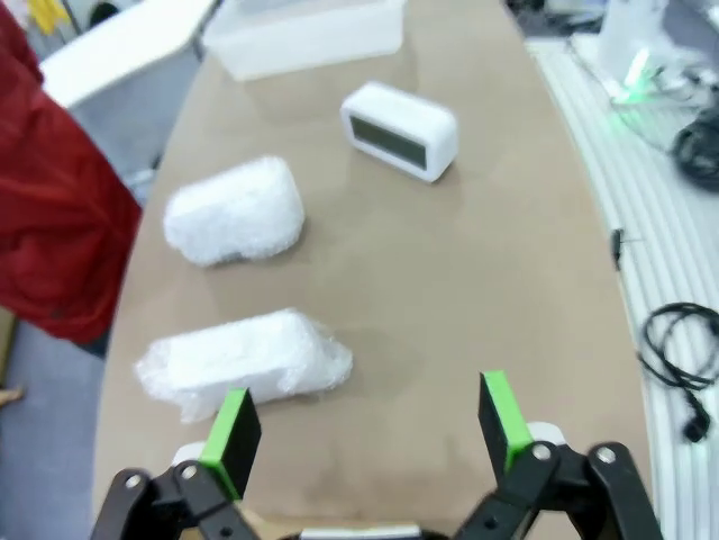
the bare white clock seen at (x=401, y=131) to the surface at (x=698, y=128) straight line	62.9cm.
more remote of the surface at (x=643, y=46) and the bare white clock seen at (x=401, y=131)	The surface at (x=643, y=46).
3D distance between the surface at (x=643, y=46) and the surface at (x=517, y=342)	66.4cm.
